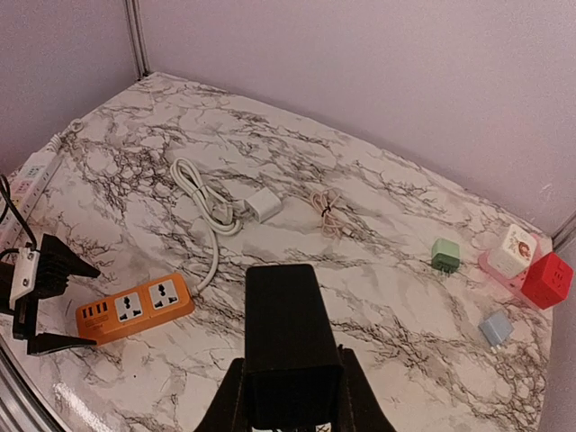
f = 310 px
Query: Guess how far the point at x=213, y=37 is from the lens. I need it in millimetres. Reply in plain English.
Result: The distance between the lens and the point at x=213, y=37 is 651 millimetres.
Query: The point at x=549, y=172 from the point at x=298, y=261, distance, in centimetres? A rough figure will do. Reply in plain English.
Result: The vector from the point at x=549, y=172 to the point at x=298, y=261 has a length of 51 centimetres.
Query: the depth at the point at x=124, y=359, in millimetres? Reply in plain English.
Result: The point at x=124, y=359 lies at roughly 330 millimetres from the camera.
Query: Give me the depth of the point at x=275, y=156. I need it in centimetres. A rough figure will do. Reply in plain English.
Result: The distance between the lens and the point at x=275, y=156 is 58 centimetres.
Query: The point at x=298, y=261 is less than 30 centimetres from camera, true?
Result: No.
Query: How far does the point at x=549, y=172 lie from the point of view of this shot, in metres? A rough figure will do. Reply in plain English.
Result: Seen from the camera, the point at x=549, y=172 lies at a depth of 0.44 metres.
